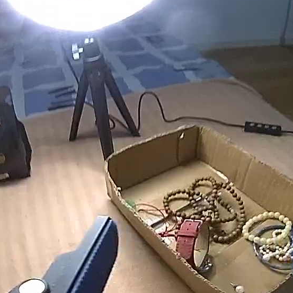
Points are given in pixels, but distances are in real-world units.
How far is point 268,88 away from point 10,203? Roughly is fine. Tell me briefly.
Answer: I get 138 cm.
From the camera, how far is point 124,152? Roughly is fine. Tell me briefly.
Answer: That's 43 cm.
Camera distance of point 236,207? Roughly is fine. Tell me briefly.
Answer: Depth: 42 cm.
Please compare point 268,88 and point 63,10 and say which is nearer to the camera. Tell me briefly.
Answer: Point 63,10, it seems.
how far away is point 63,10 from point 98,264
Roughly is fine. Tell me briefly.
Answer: The distance is about 38 cm.
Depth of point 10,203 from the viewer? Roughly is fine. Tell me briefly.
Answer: That's 44 cm.
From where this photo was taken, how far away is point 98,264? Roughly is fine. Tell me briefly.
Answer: Roughly 10 cm.
